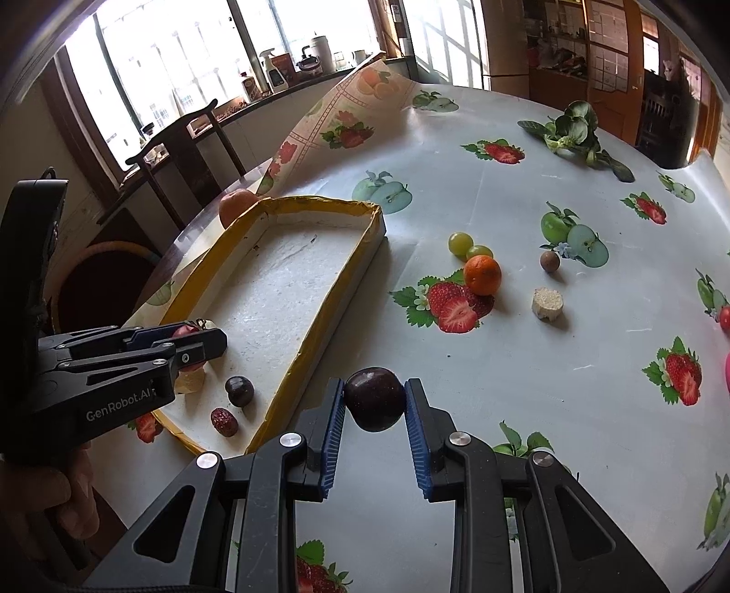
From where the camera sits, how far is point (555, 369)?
188mm

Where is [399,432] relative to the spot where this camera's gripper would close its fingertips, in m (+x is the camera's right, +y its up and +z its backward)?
(0.018, -0.048, -0.060)

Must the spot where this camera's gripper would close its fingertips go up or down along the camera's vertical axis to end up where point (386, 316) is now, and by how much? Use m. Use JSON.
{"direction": "up", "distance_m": 0.035}

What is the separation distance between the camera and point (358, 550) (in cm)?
13.8

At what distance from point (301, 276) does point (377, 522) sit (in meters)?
0.251

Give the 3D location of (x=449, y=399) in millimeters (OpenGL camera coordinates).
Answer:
(57, -63, -197)

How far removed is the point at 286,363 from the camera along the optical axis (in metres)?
0.240

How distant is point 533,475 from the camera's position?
0.057m

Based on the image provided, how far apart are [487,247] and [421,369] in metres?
0.153

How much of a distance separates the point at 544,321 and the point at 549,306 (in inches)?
0.66

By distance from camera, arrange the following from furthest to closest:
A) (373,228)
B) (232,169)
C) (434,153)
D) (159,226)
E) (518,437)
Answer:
(232,169) > (159,226) > (434,153) > (373,228) > (518,437)

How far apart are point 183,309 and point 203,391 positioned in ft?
0.340

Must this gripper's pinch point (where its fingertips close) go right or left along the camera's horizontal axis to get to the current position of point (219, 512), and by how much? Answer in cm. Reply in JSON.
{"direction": "left", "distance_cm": 4.0}

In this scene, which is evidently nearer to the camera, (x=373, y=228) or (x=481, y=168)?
(x=373, y=228)

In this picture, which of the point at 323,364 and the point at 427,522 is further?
the point at 323,364

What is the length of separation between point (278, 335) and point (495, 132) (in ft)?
1.428

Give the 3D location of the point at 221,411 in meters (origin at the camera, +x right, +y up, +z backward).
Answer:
(-0.130, -0.083, -0.207)

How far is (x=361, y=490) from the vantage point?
167 mm

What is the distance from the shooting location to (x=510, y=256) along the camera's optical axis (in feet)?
0.861

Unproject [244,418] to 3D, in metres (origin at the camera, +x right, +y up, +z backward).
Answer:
(-0.111, -0.091, -0.215)

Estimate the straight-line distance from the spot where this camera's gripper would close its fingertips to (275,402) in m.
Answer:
0.092

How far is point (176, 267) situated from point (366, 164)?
0.419 meters

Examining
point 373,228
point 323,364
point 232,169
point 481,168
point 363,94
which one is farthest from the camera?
point 232,169

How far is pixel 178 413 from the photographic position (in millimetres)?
229

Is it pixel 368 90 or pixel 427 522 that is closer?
pixel 427 522

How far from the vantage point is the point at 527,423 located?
169 millimetres

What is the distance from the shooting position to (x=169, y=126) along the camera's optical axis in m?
0.716
